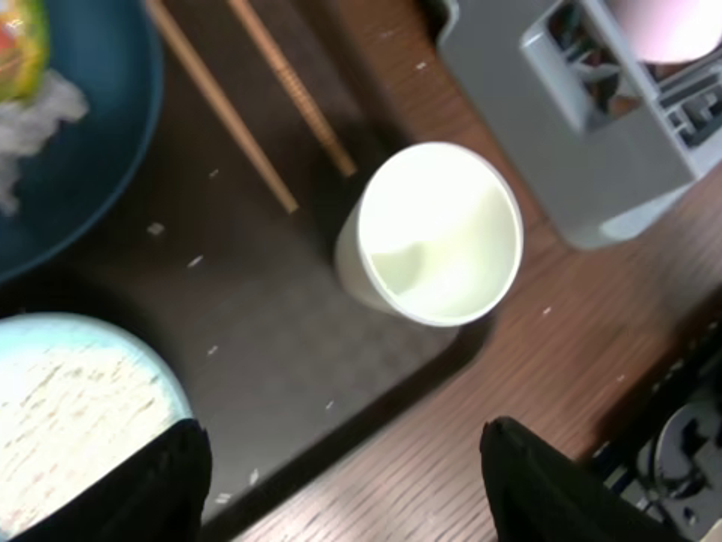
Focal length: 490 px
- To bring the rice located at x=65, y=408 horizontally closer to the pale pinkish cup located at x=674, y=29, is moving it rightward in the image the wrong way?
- no
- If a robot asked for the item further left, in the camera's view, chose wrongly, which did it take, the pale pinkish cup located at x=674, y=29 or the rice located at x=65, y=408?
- the pale pinkish cup
